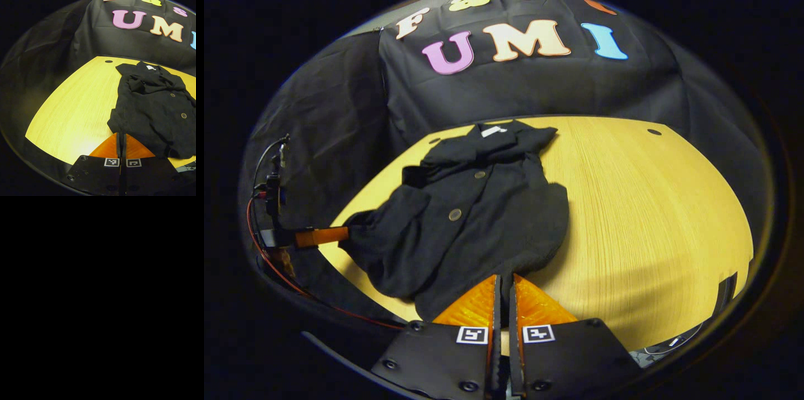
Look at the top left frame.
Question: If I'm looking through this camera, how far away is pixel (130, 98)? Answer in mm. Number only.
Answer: 228

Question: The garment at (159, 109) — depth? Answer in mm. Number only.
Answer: 178

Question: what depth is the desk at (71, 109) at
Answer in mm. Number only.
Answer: 232

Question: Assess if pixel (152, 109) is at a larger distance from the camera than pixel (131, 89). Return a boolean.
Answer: false

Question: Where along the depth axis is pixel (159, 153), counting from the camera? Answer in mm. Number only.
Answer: 100

